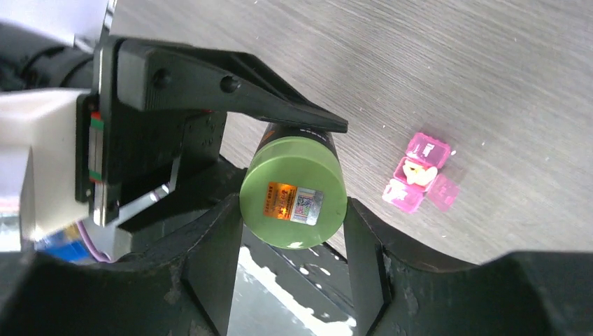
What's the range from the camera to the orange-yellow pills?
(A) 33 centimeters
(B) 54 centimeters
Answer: (A) 33 centimeters
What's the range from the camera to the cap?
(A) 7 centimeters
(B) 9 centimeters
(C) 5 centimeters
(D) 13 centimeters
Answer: (D) 13 centimeters
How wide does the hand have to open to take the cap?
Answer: 5 centimeters.
